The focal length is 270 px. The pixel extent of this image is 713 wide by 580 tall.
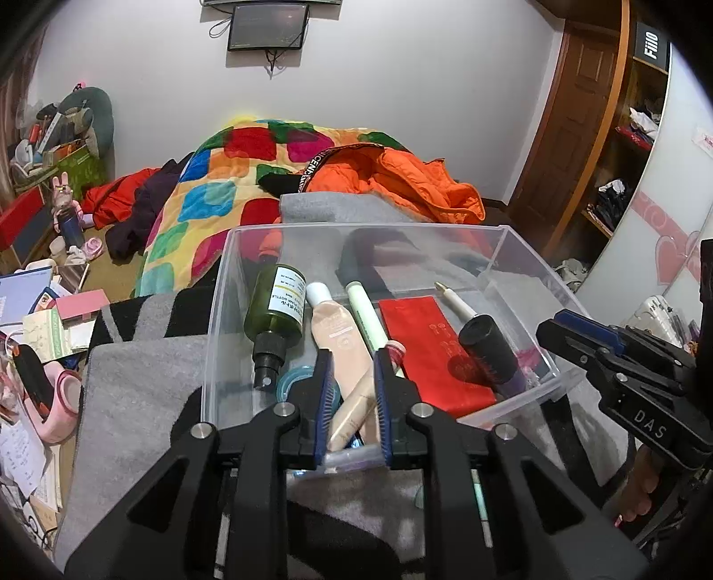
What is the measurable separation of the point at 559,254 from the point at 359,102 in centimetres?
148.7

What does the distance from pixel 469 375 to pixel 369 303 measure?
0.10 m

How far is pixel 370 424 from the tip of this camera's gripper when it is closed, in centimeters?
4.4

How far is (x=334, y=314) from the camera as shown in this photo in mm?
208

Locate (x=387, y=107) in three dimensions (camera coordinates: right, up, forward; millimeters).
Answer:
(189, 1138, 1449)

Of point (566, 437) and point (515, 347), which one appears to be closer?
point (566, 437)

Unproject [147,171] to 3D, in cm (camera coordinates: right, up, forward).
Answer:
(-82.0, 45.5, 76.8)

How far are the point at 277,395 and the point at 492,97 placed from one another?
224.2cm

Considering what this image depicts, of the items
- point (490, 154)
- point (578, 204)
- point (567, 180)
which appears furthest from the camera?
point (490, 154)

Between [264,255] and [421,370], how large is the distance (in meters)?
0.14

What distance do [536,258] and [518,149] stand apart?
2382 mm

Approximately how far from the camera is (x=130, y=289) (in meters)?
0.52

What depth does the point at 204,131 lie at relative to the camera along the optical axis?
48.64 inches

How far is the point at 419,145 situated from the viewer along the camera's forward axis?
1700mm

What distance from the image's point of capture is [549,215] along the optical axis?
1.71 m

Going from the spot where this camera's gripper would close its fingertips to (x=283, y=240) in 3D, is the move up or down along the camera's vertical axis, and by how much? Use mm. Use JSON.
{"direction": "up", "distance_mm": 70}

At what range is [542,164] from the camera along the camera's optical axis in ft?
5.58

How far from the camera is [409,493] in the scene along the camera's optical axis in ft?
0.42

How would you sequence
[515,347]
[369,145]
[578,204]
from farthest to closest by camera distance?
[578,204] > [369,145] > [515,347]

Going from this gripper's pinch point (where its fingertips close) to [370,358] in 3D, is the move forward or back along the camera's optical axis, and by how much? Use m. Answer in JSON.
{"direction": "forward", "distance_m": 0.052}

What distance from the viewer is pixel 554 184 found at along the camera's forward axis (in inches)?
63.46

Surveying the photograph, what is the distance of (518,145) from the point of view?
1829mm

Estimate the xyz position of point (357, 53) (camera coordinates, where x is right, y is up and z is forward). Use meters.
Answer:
(0.004, 1.346, 1.146)

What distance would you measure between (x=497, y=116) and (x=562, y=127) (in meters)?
0.56

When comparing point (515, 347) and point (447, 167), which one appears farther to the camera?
point (447, 167)

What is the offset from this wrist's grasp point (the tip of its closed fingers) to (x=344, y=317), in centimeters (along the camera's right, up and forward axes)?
(-0.9, 1.3, 7.6)

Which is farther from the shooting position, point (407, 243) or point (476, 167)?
point (476, 167)
